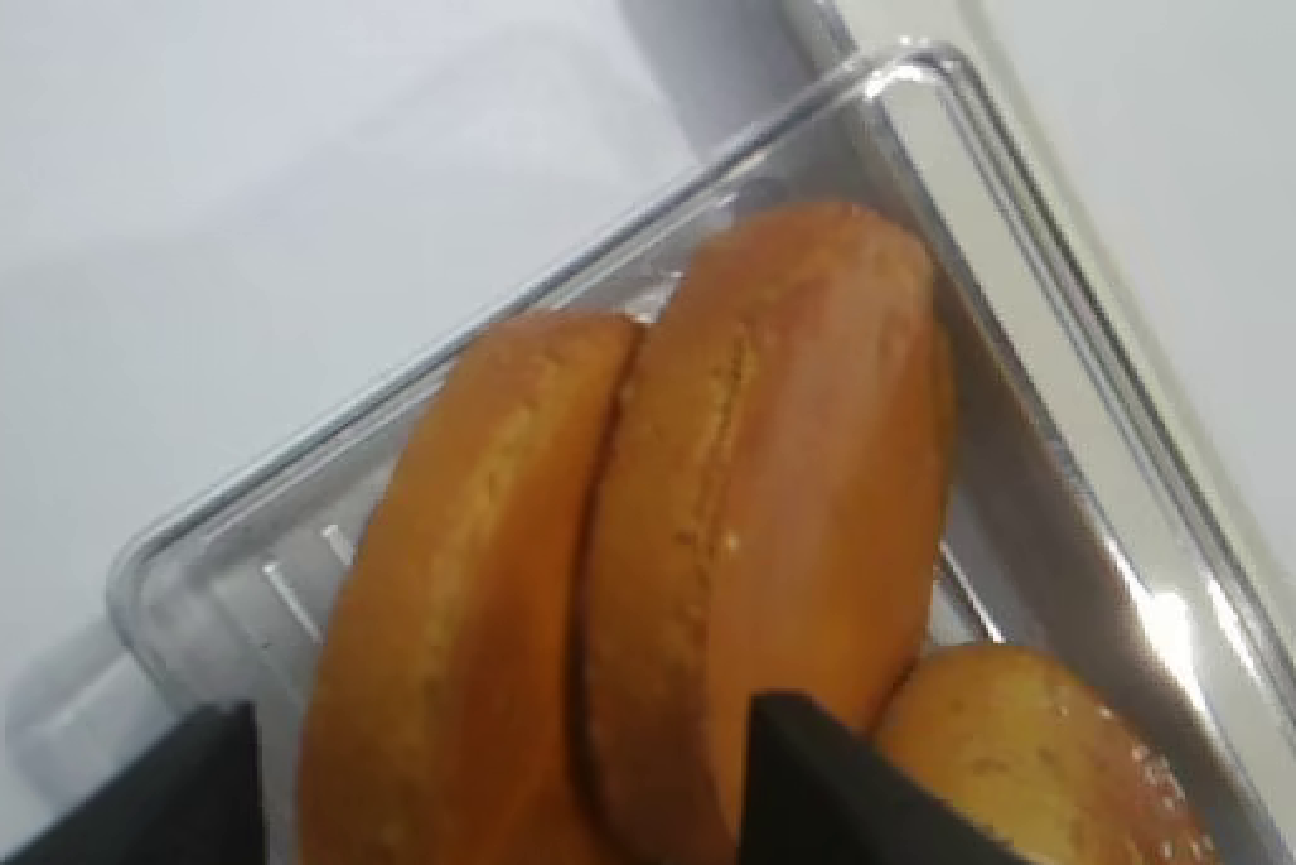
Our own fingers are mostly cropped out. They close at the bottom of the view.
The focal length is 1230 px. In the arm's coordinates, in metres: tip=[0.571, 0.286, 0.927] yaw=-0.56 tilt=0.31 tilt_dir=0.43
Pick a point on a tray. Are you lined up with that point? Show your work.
Tray: at (1085, 553)
Going straight down, the gripper lands at: (488, 808)
Offset right in the picture ≈ 0.111 m
Offset up in the picture ≈ 0.017 m
Picture right, in the arm's axes = (cos(yaw), sin(yaw)) = (cos(-0.56), sin(-0.56)) = (0.847, -0.531)
Picture up, in the arm's axes = (-sin(yaw), cos(yaw)) = (0.531, 0.847)
Move = offset right * picture right + offset up * picture up = 0.111 * (0.847, -0.531) + 0.017 * (0.531, 0.847) = (0.103, -0.045) m
New position = tip + move = (0.571, 0.286) + (0.103, -0.045) = (0.674, 0.241) m
Length of the move = sqrt(0.103^2 + (-0.045)^2) = 0.112 m
Lined up (within 0.02 m)? 0.112 >= 0.02, so no
